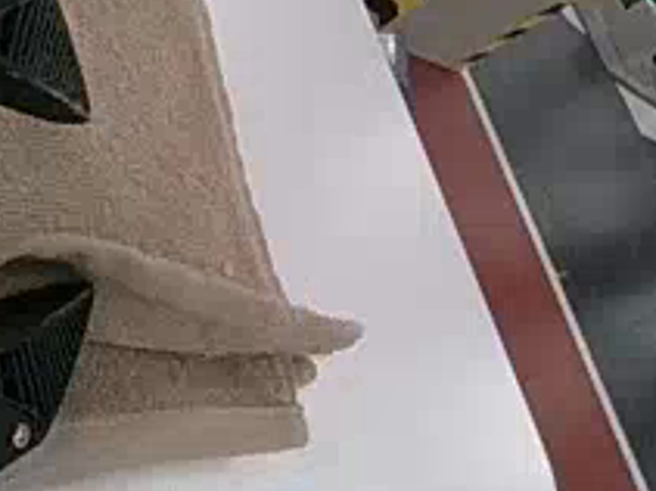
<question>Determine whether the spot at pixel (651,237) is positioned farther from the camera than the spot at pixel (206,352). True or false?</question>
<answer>True.</answer>
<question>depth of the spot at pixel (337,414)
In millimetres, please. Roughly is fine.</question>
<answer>301mm.</answer>
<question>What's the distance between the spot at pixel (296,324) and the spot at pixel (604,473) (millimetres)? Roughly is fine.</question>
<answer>2686mm.</answer>
